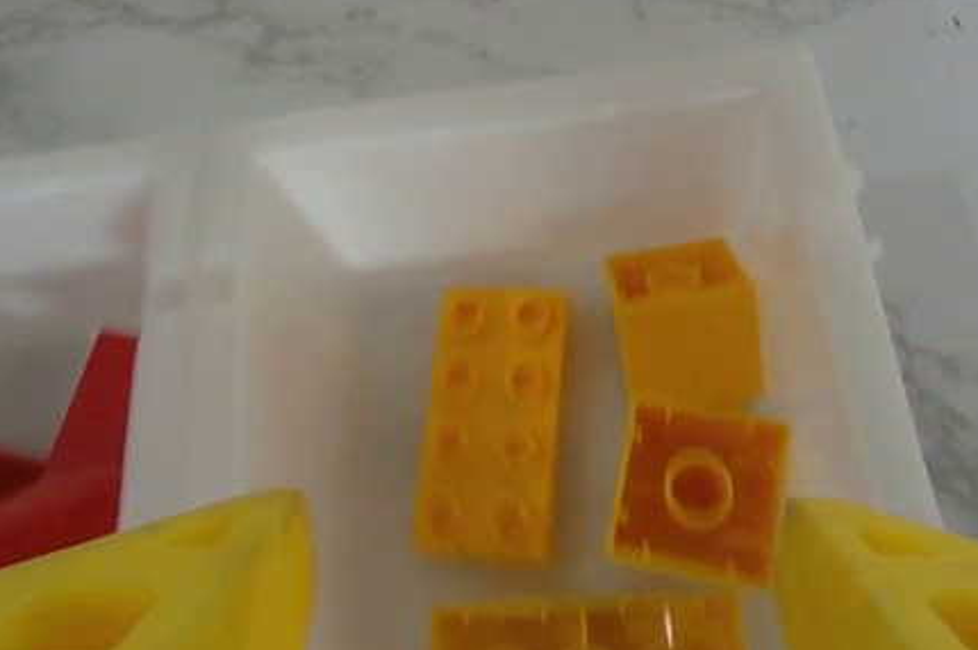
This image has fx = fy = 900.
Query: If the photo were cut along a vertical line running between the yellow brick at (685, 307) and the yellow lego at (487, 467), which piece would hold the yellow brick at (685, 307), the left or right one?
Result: right
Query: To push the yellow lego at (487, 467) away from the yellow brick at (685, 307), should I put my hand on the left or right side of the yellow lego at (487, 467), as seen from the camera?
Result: right
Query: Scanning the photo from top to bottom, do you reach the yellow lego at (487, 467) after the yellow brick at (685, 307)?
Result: yes
